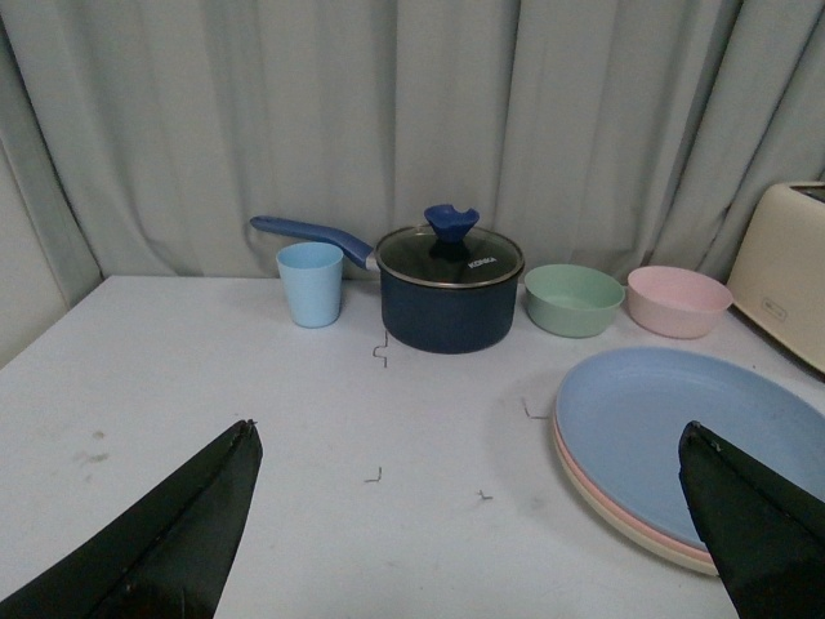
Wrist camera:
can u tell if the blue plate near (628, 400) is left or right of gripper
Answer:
right
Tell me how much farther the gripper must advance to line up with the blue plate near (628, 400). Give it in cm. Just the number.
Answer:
30.7
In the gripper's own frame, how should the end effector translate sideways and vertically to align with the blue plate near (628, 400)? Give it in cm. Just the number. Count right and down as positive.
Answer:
19.8, 24.4
